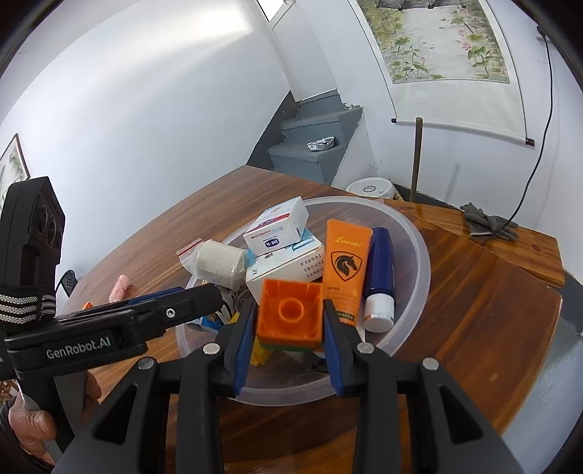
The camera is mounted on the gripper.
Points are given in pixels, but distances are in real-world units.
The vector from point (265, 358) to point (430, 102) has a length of 118 cm.
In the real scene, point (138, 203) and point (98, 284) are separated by 153 cm, point to point.
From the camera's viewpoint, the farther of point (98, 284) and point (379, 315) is point (98, 284).
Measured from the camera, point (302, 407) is 12 cm away.
